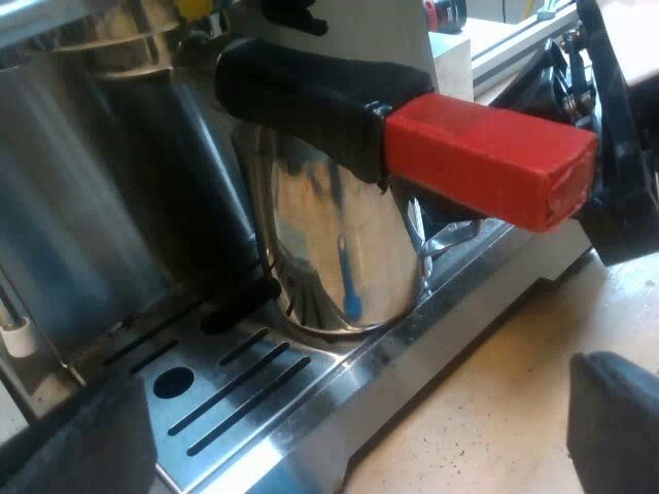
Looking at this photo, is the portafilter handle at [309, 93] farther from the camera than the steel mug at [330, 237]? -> No.
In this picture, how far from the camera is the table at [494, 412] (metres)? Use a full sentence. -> The table at [494, 412] lies at roughly 0.313 metres from the camera.
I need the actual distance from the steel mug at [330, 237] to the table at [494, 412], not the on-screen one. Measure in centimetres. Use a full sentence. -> In the real scene, the steel mug at [330, 237] and the table at [494, 412] are separated by 13.0 centimetres, point to point.
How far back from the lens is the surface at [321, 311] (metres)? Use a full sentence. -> Seen from the camera, the surface at [321, 311] lies at a depth of 0.284 metres.
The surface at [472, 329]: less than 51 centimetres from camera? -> Yes.
